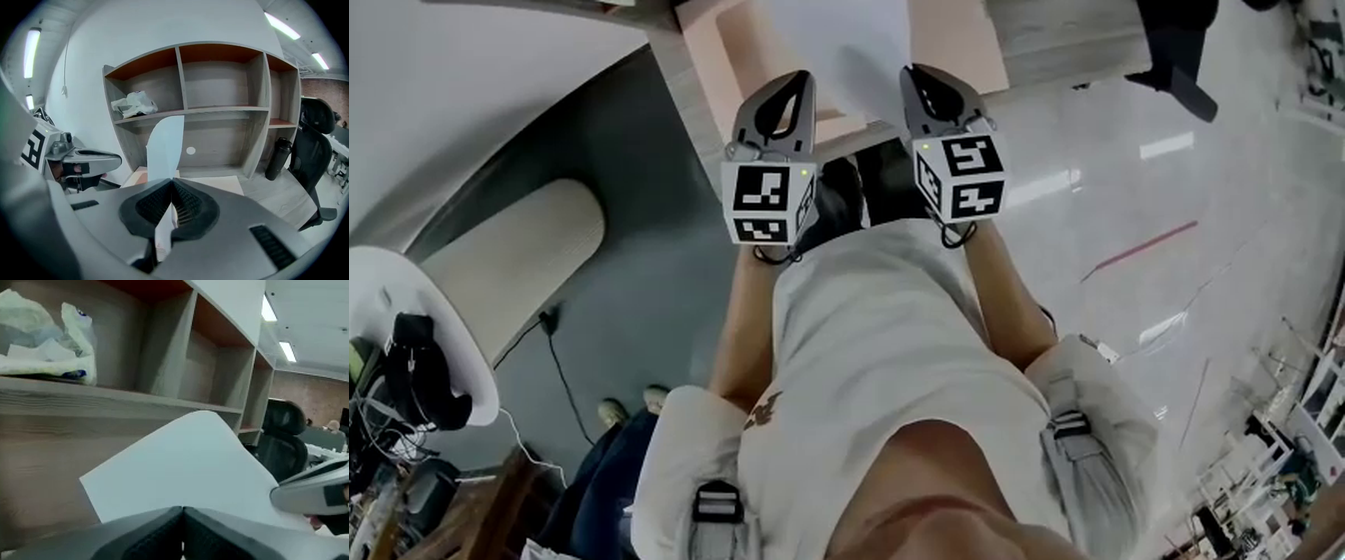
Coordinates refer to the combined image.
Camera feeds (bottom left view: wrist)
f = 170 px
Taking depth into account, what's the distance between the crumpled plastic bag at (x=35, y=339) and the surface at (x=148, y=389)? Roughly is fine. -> 0.22 metres
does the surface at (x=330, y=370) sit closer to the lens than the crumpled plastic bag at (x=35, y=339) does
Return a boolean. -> False
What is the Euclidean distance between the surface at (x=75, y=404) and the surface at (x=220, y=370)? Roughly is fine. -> 0.46 metres
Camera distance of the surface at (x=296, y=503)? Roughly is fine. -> 0.12 metres
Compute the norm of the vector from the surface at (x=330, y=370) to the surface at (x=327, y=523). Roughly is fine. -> 5.62 metres
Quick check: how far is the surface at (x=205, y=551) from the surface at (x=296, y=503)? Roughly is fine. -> 0.11 metres
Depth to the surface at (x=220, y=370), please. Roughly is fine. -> 0.56 metres
